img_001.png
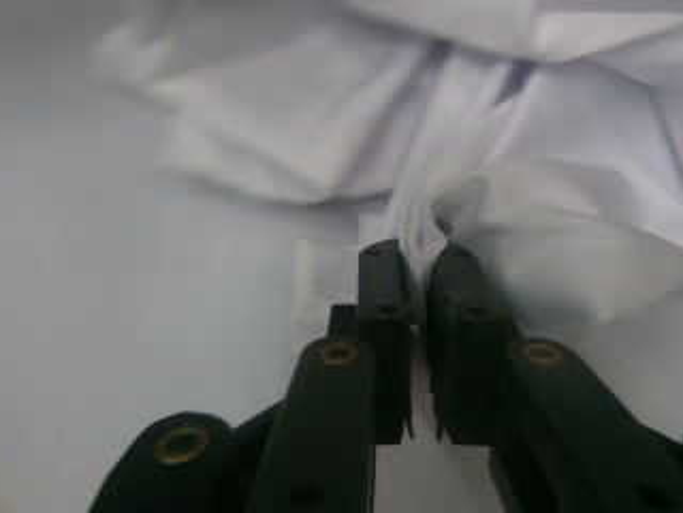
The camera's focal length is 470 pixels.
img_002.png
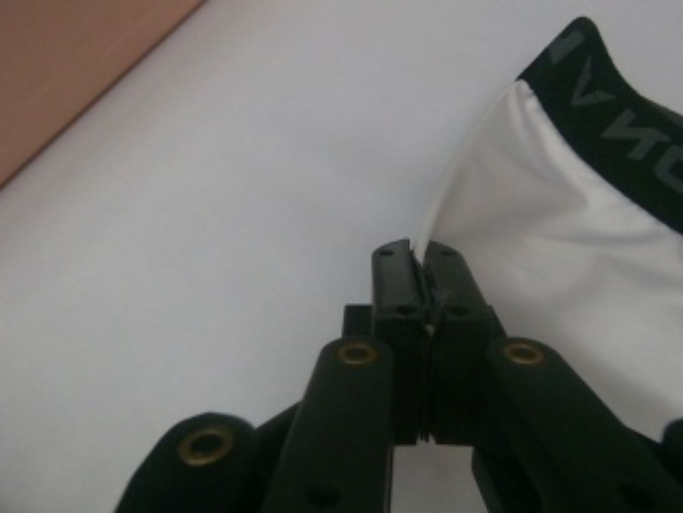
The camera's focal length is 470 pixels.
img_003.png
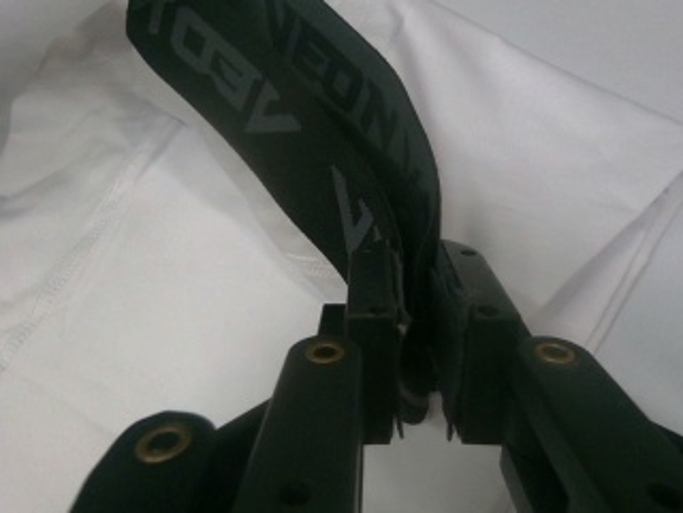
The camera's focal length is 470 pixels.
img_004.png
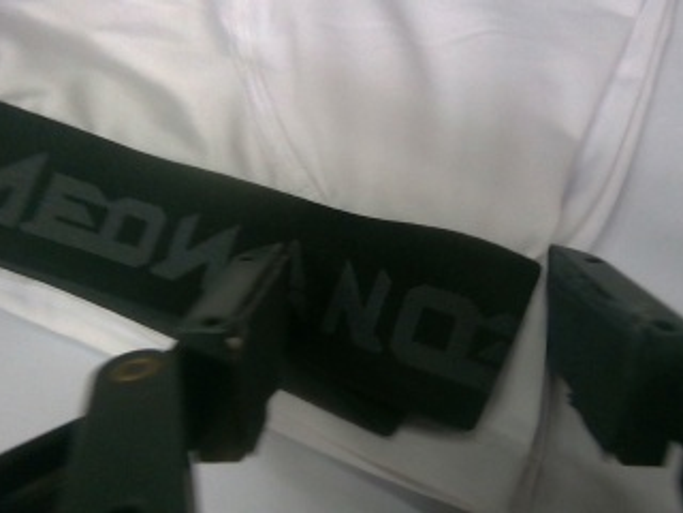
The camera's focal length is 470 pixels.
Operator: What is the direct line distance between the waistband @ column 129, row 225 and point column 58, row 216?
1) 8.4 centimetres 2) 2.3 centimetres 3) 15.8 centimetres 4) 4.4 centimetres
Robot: 2
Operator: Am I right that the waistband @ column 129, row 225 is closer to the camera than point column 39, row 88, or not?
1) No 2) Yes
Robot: 2
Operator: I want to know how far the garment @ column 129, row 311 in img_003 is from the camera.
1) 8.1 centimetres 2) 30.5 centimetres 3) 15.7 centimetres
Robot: 3
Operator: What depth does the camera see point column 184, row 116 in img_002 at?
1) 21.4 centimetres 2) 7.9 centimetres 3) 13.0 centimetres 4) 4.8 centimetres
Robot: 1
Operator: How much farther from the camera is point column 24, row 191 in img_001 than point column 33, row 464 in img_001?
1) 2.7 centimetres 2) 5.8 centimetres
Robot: 1
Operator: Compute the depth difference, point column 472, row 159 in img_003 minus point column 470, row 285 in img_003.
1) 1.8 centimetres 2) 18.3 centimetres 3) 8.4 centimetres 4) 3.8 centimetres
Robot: 3
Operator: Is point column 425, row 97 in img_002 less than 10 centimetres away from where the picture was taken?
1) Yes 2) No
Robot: 2
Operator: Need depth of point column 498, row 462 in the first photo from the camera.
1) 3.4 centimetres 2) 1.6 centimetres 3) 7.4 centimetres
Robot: 3
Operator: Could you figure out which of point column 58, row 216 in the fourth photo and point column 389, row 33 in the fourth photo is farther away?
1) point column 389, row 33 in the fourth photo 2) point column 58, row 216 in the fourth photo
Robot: 1
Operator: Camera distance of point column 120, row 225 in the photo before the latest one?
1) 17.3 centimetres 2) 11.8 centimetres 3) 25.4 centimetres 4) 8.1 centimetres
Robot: 1
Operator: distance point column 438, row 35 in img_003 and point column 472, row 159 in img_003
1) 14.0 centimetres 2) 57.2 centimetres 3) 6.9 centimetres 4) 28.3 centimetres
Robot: 3
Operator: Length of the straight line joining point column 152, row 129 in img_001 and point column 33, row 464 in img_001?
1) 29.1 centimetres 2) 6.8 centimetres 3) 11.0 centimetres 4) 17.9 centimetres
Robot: 3
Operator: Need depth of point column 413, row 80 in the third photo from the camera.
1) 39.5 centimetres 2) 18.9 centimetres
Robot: 2
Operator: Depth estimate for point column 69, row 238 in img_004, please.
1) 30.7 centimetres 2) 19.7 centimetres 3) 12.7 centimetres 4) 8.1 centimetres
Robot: 3
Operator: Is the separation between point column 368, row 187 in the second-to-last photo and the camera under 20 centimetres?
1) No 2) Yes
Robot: 2
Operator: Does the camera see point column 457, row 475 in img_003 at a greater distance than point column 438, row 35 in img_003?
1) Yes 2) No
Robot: 2
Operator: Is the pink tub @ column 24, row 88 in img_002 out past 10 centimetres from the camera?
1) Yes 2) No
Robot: 1
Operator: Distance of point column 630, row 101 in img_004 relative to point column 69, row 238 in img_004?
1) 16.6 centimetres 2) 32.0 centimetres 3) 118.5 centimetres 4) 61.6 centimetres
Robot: 1
